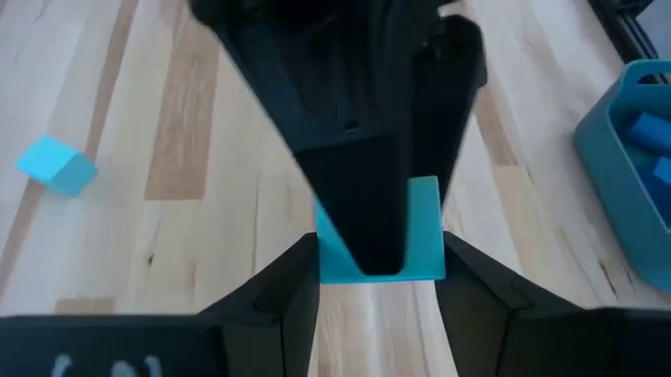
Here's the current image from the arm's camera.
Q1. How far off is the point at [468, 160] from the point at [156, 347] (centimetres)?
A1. 33.2

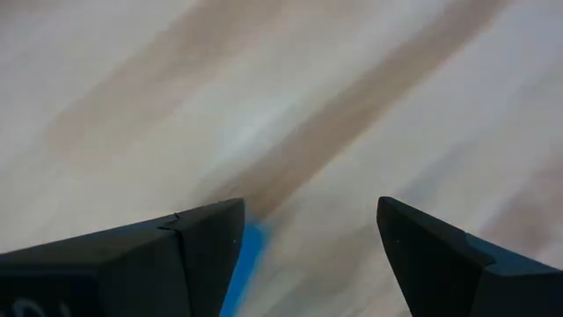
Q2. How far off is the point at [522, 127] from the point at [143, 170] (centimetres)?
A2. 24.5

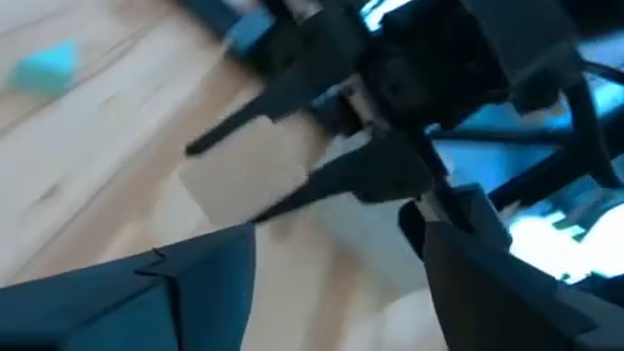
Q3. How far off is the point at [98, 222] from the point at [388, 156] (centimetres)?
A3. 24.8

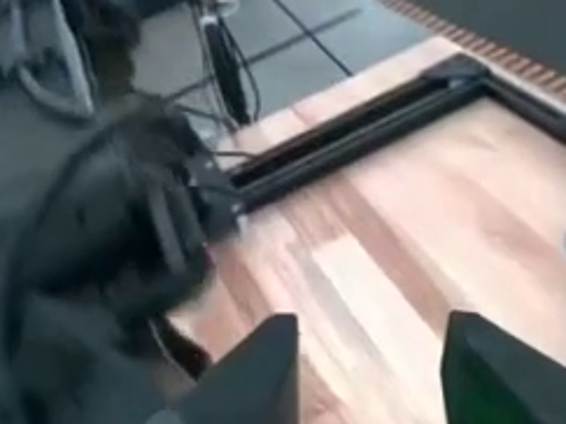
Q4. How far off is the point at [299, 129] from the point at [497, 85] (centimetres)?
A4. 24.4

